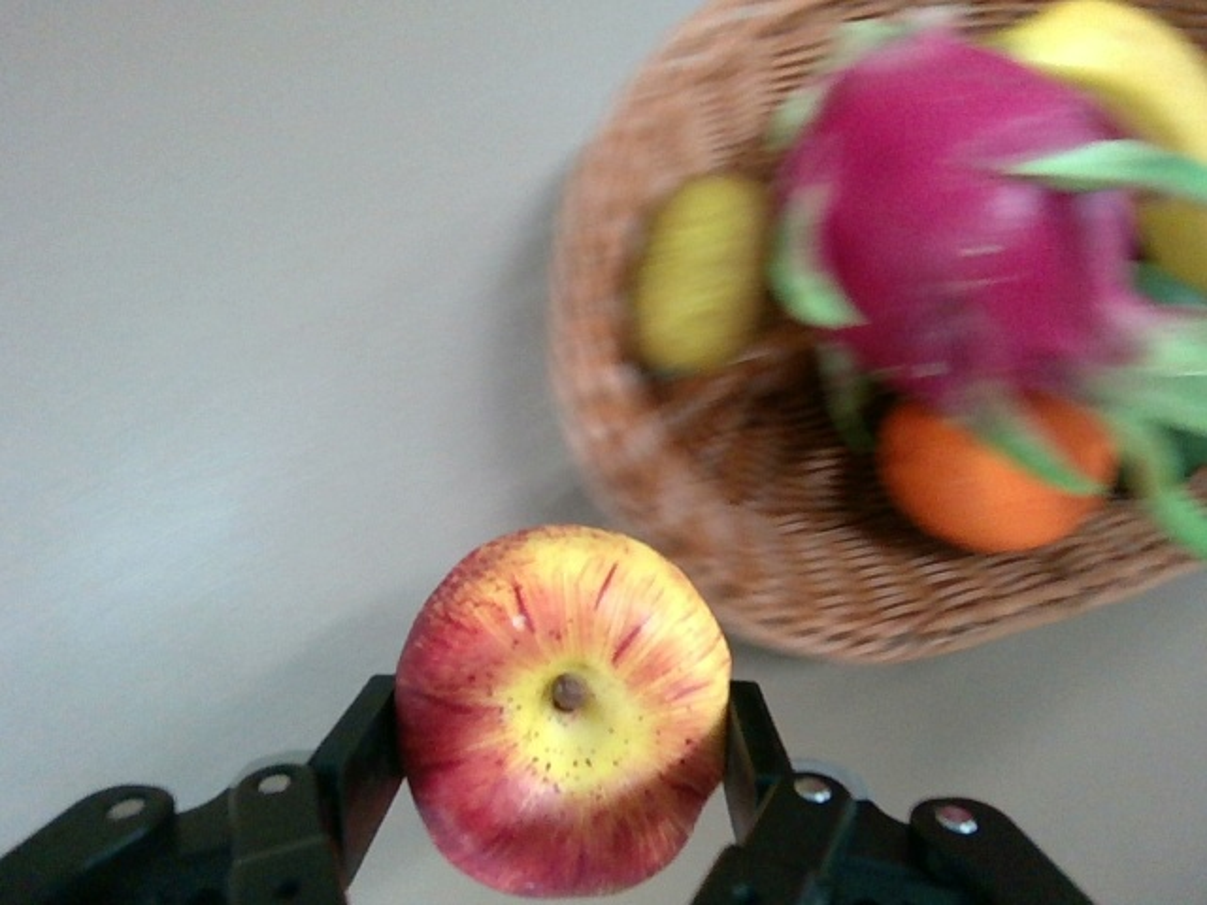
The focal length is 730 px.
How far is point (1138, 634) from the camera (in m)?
0.345
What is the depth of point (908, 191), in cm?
20.7
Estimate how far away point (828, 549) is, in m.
0.286
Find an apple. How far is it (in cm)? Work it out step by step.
Pixel: (562, 679)
Edge pixels: (396, 710), (725, 710)
Size in the image = 725 - 396 = 329 px
True size ≈ 6.2 cm
Depth = focal length · true size / size in the image = 730 · 6.2 / 329 = 13.8 cm
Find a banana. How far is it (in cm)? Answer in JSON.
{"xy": [1113, 48], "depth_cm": 25.5}
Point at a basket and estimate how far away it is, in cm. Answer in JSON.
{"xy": [727, 470], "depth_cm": 28.5}
